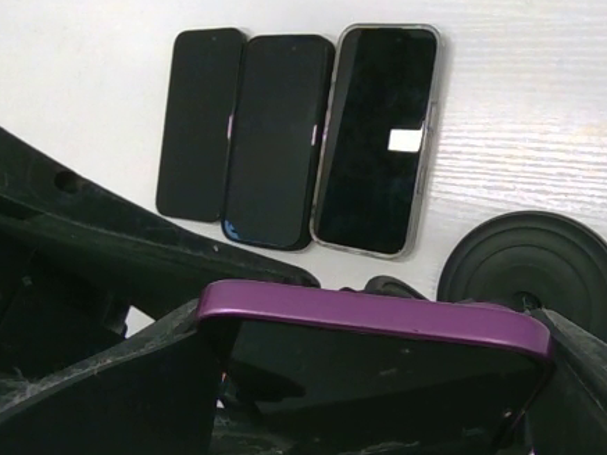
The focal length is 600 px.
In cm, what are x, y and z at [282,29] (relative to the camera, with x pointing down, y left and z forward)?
(-14.5, 1.3, 44.7)

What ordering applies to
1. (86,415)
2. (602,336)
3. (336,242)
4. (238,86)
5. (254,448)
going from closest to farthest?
(86,415) < (254,448) < (602,336) < (336,242) < (238,86)

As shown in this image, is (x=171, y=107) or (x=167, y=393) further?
(x=171, y=107)

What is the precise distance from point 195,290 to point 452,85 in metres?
0.25

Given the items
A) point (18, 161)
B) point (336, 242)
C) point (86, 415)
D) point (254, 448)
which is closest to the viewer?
point (86, 415)

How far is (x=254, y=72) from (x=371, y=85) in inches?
3.79

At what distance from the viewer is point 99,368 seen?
9.3 cm

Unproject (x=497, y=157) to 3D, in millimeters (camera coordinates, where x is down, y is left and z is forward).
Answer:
(-43, -120, 356)

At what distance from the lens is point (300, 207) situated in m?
0.42

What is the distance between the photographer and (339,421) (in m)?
0.14

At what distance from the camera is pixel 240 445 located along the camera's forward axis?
0.16 m

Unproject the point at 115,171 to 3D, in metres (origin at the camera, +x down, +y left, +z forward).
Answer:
(-0.047, 0.156, 0.533)

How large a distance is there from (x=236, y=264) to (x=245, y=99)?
29.2 cm

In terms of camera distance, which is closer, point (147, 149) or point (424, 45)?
point (424, 45)

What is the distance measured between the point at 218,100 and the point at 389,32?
0.14m

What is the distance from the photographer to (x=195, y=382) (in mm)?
122

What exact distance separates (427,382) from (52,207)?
0.12 meters

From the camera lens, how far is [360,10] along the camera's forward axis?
0.41m

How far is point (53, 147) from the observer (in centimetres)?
57.7

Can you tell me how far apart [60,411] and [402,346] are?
5.7cm

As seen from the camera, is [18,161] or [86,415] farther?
[18,161]

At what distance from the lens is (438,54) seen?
1.219ft

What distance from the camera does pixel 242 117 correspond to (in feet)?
1.48
